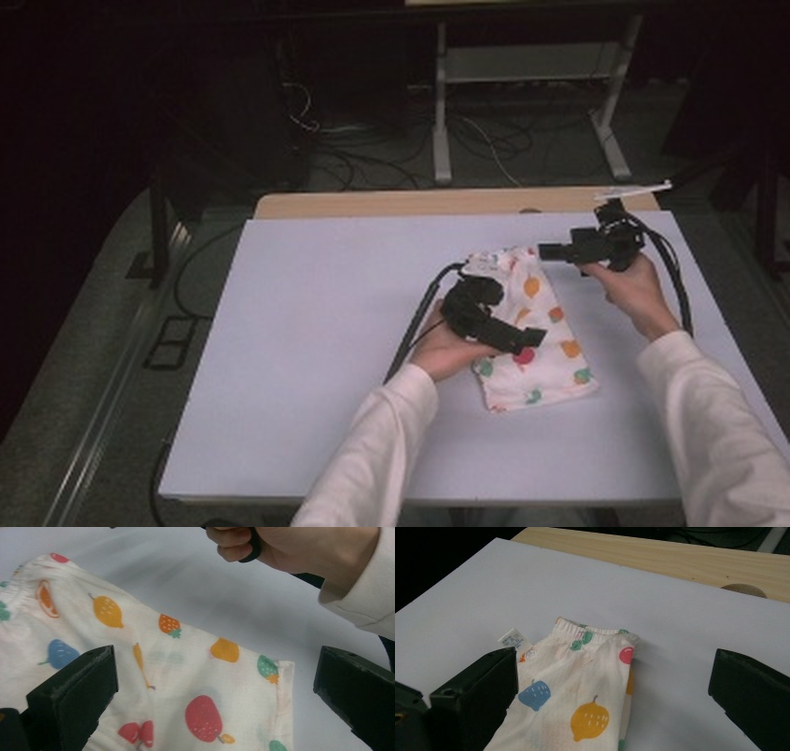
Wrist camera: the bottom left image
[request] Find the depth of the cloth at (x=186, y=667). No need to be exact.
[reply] The cloth at (x=186, y=667) sits about 19 centimetres away.
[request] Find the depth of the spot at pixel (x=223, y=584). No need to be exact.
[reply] The spot at pixel (x=223, y=584) sits about 29 centimetres away.
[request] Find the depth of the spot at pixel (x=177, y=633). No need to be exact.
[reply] The spot at pixel (x=177, y=633) sits about 21 centimetres away.
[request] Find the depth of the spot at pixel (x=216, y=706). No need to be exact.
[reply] The spot at pixel (x=216, y=706) sits about 17 centimetres away.
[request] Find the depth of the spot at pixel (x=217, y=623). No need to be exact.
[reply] The spot at pixel (x=217, y=623) sits about 24 centimetres away.
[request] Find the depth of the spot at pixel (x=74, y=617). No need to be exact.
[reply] The spot at pixel (x=74, y=617) sits about 17 centimetres away.
